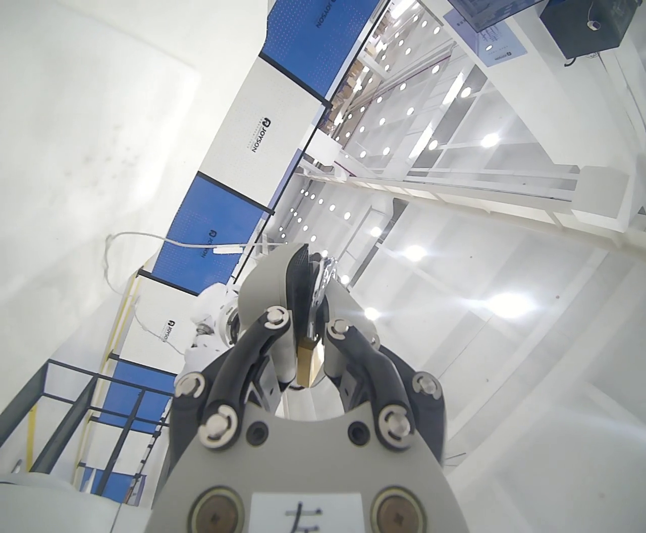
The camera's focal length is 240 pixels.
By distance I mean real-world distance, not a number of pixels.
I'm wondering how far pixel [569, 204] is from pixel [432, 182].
Roughly 3.490 meters

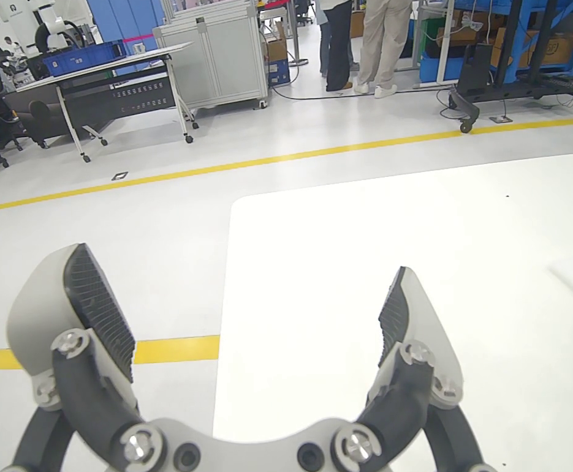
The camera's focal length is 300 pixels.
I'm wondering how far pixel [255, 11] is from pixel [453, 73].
Roughly 2.015 meters

